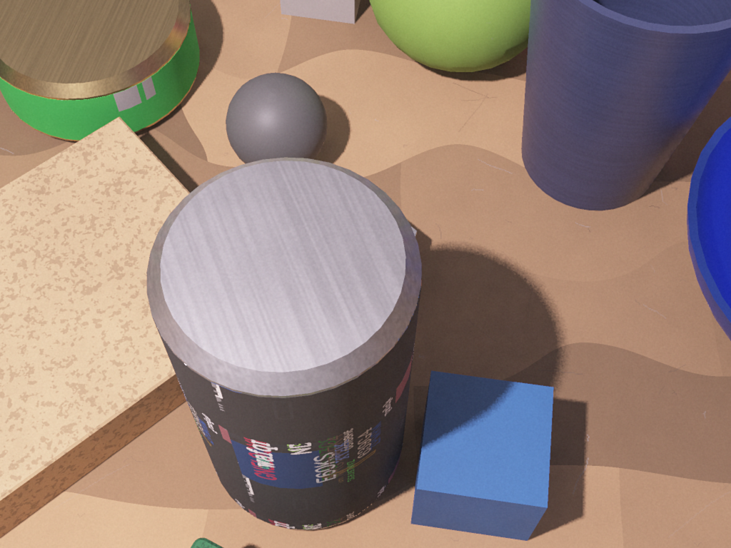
Which is the closer of the two, the ball at (276, 119) or the can at (291, 333)? Answer in JSON. -> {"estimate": "can"}
Tell me how far into the scene the block at (483, 456) sits, measured from the camera. In metres, please. Answer in JSON. -> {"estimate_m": 0.288}
How far back from the lens is the spot at pixel (185, 321) in metres? Answer in JSON. -> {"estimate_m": 0.217}
